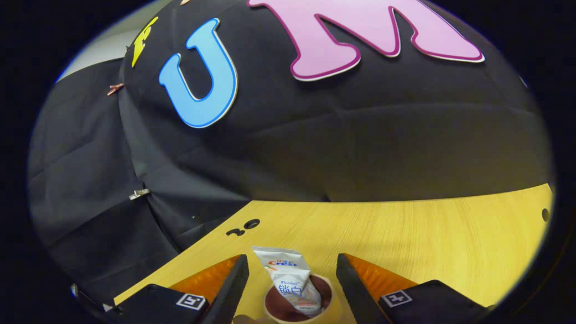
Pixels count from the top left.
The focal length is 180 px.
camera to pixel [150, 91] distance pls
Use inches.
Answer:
17 inches
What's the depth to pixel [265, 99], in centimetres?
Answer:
34 centimetres
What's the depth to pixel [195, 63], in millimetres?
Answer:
343 millimetres
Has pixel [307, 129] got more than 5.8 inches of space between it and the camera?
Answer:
yes
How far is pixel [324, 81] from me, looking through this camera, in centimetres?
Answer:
27 centimetres
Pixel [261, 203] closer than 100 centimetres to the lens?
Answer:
yes
